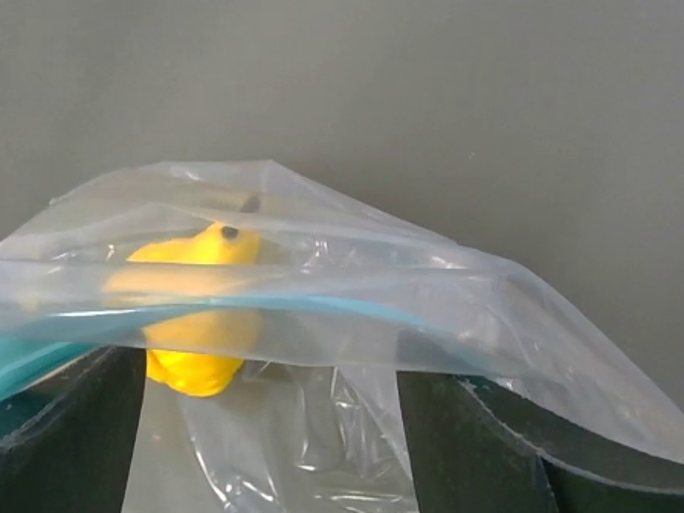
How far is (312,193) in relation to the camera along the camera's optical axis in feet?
0.850

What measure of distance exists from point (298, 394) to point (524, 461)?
0.600 feet

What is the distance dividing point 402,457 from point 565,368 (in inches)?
2.74

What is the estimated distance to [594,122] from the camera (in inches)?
8.75

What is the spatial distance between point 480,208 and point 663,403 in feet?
0.294

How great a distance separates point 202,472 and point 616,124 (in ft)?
0.724

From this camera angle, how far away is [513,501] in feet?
0.260

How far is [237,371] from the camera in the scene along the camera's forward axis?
26.5 centimetres

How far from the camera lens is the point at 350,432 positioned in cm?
24.3

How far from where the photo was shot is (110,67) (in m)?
0.319

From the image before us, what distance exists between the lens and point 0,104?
1.158ft

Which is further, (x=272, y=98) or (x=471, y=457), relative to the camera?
(x=272, y=98)

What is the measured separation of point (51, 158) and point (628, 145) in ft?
0.950

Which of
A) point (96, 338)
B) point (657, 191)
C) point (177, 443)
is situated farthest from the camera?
point (177, 443)

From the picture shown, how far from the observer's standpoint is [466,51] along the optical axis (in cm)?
24.3

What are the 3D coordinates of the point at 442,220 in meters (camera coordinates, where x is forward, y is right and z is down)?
(0.239, 0.038, -0.014)

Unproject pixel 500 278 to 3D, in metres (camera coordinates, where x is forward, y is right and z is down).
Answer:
(0.225, 0.057, 0.008)

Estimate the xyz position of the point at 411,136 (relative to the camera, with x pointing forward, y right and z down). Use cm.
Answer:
(24.8, 2.8, -4.9)

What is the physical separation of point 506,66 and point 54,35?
0.861 ft

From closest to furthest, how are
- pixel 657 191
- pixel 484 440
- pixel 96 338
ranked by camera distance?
pixel 484 440 < pixel 96 338 < pixel 657 191

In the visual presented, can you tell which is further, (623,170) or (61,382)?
(623,170)

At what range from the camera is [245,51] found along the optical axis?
0.934ft

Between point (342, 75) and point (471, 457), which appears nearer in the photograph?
point (471, 457)
